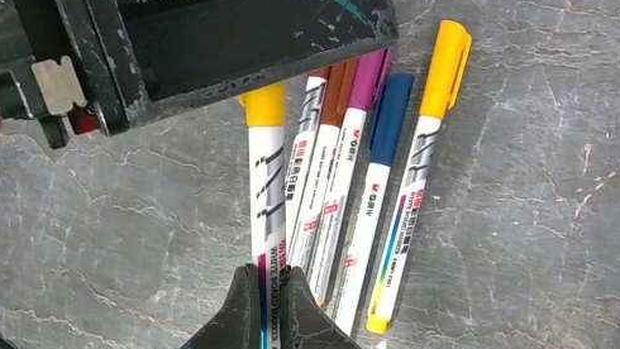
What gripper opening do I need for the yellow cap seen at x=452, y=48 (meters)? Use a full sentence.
The yellow cap seen at x=452, y=48 is approximately 0.015 meters in width.
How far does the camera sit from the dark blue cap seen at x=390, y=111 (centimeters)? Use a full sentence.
The distance between the lens and the dark blue cap seen at x=390, y=111 is 22.2 centimeters.
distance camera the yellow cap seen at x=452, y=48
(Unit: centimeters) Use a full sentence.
The estimated depth of the yellow cap seen at x=452, y=48 from the camera is 21.1 centimeters.
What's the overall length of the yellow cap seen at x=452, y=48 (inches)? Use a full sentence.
The span of the yellow cap seen at x=452, y=48 along its longest direction is 1.6 inches.
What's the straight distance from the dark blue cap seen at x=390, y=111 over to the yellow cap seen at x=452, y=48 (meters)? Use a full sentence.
In the real scene, the dark blue cap seen at x=390, y=111 and the yellow cap seen at x=452, y=48 are separated by 0.037 meters, point to point.
